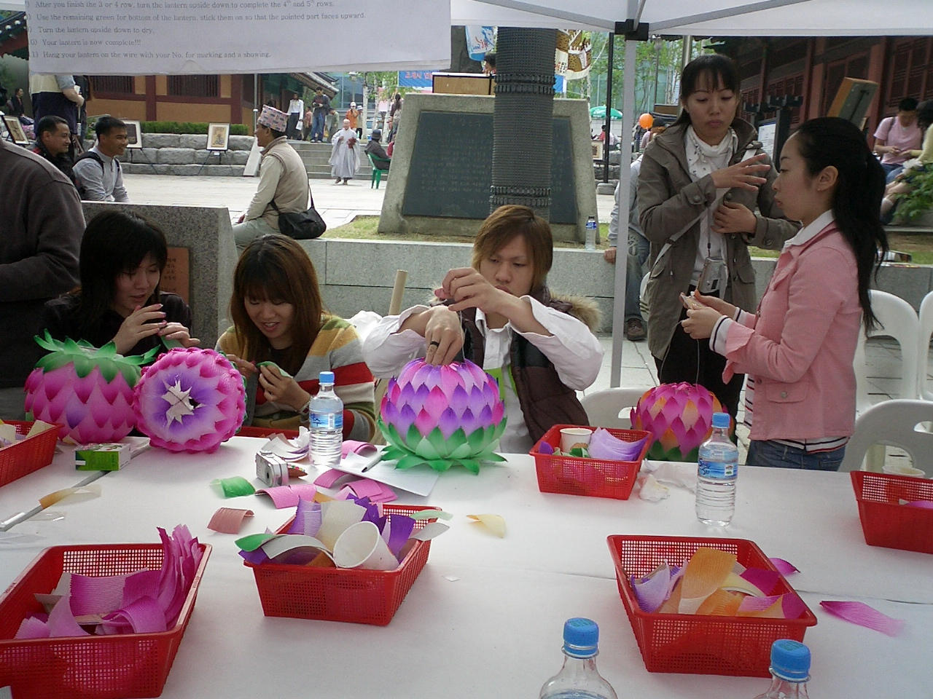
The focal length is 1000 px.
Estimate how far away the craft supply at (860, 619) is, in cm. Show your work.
Edge pixels: (820, 602), (901, 629)
True size ≈ 11.6 cm
Apparent size = √((901 - 820)² + (629 - 602)²) = 85 px
Distance = focal length · true size / apparent size = 1000 · 11.6 / 85 = 136.5 cm
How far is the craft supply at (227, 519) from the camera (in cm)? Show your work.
Edge pixels: (207, 528), (253, 512)
True size ≈ 8.1 cm
Apparent size = √((253 - 207)² + (528 - 512)²) = 49 px
Distance = focal length · true size / apparent size = 1000 · 8.1 / 49 = 165.3 cm
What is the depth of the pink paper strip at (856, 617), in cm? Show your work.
Edge pixels: (821, 601), (902, 628)
True size ≈ 11.5 cm
Apparent size = √((902 - 821)² + (628 - 601)²) = 85 px
Distance = focal length · true size / apparent size = 1000 · 11.5 / 85 = 135.3 cm
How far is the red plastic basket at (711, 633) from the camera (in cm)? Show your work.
Edge pixels: (624, 610), (816, 617)
True size ≈ 25.6 cm
Apparent size = √((816 - 624)² + (617 - 610)²) = 192 px
Distance = focal length · true size / apparent size = 1000 · 25.6 / 192 = 133.3 cm
